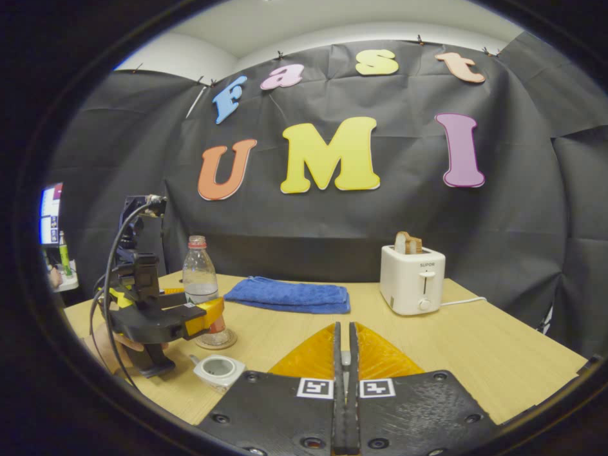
**The white toaster located at [413, 282] and the folded blue towel located at [287, 295]: which one is nearer to the camera?**
white toaster

**Pixel [362, 189] and the table located at [480, 343]: which one is nearer to the camera?**
table located at [480, 343]

**Pixel [386, 377] and pixel [194, 114]: which one is nearer to the camera?**
pixel [386, 377]

**Pixel [478, 190] and pixel [259, 337]: which one is nearer to the camera?**
pixel [259, 337]

**Pixel [420, 218] and pixel [238, 123]: which one is nearer to the camera?**
pixel [420, 218]

**Pixel [386, 377] from the folded blue towel located at [287, 295], distance, in cm? Round it. Digits only.**
51

**How far are the table located at [480, 343] and pixel [362, 189] from each other, in cm? Round it. Digits only.**
59

